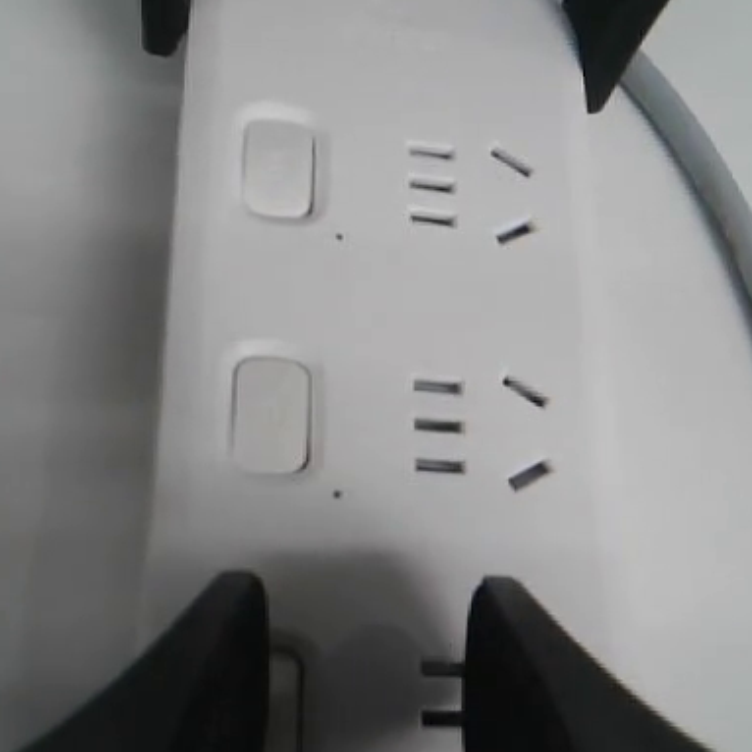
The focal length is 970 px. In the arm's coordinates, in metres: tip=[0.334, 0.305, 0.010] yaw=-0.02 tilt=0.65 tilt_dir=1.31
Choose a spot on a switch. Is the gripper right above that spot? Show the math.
Switch: at (287, 715)
Going straight down, the gripper lands at: (348, 699)
Gap right in the image ~ -0.009 m
Gap up in the image ~ -0.002 m
Image right, in the arm's axes = (cos(yaw), sin(yaw)) = (cos(-0.02), sin(-0.02)) = (1.000, -0.020)
Image up, in the arm's axes = (-sin(yaw), cos(yaw)) = (0.020, 1.000)
Move = gap right * image right + gap up * image up = -0.009 * (1.000, -0.020) + (-0.002) * (0.020, 1.000) = (-0.009, -0.002) m
Goal = tip + move = (0.334, 0.305) + (-0.009, -0.002) = (0.325, 0.303) m
Length of the move = sqrt((-0.009)**2 + (-0.002)**2) = 0.009 m
Lined up (within 0.02 m)? 0.009 < 0.02, so yes
